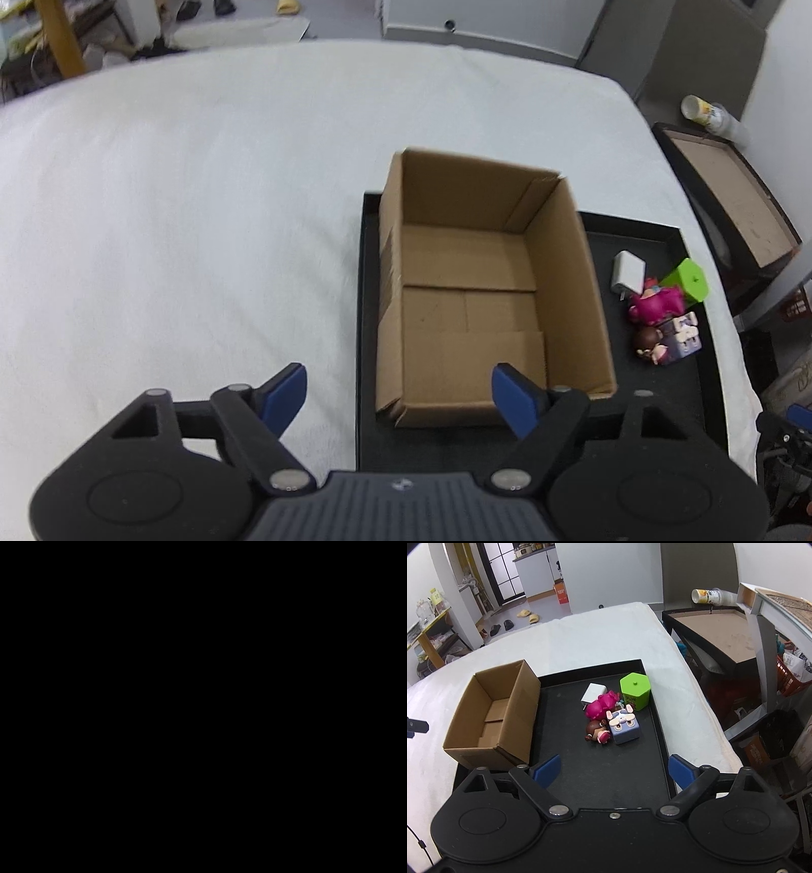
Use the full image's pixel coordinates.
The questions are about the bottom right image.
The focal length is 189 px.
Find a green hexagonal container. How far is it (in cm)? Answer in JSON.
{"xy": [635, 690], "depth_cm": 31.5}
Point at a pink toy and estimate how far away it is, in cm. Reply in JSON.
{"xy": [600, 705], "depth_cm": 31.4}
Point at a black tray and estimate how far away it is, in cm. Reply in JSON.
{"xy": [599, 772], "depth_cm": 28.7}
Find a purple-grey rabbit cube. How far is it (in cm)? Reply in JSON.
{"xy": [625, 727], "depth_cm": 28.8}
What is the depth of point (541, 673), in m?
0.461
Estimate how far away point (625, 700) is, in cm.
33.4
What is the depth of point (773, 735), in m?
0.430
